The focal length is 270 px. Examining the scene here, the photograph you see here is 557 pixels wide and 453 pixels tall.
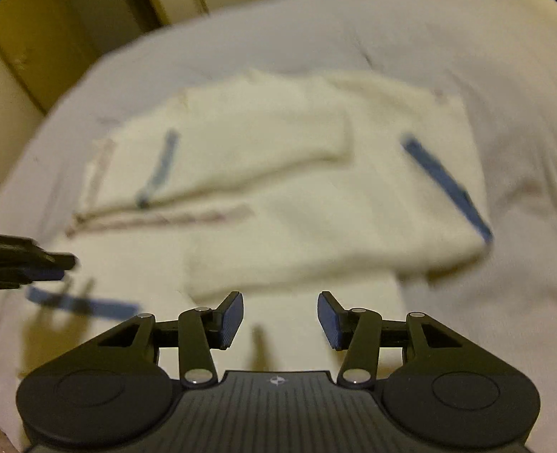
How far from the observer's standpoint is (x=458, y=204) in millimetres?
196

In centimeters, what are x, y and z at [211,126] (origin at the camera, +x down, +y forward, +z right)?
(-13.3, 33.1, -8.9)

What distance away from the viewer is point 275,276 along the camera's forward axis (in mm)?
194

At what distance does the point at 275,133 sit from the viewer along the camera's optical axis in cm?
29.0

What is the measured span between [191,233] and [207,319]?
155 mm

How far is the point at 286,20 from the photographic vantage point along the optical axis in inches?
19.97

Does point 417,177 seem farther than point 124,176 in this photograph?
No

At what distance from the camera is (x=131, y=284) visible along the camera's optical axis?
21.9 cm

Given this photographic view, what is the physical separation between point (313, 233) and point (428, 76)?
256 millimetres

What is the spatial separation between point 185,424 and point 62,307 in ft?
0.986

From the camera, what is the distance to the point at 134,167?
0.329 m

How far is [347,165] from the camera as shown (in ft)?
0.781

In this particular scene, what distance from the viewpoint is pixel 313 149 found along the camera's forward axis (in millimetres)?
261

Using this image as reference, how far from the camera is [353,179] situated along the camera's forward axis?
0.751ft

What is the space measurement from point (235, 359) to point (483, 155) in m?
0.285

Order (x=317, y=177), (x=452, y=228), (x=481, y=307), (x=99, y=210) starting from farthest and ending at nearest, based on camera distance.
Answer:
(x=99, y=210)
(x=317, y=177)
(x=452, y=228)
(x=481, y=307)

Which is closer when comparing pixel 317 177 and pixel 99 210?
pixel 317 177

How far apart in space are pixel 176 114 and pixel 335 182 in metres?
0.294

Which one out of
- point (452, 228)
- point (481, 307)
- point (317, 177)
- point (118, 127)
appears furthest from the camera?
point (118, 127)

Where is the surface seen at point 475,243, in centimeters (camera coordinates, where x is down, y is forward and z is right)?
(1.2, 17.8, 16.3)

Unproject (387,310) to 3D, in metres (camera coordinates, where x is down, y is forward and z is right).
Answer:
(0.058, 0.168, 0.075)

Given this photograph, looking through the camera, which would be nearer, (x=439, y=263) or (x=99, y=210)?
(x=439, y=263)

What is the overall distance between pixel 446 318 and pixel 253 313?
14.2 cm
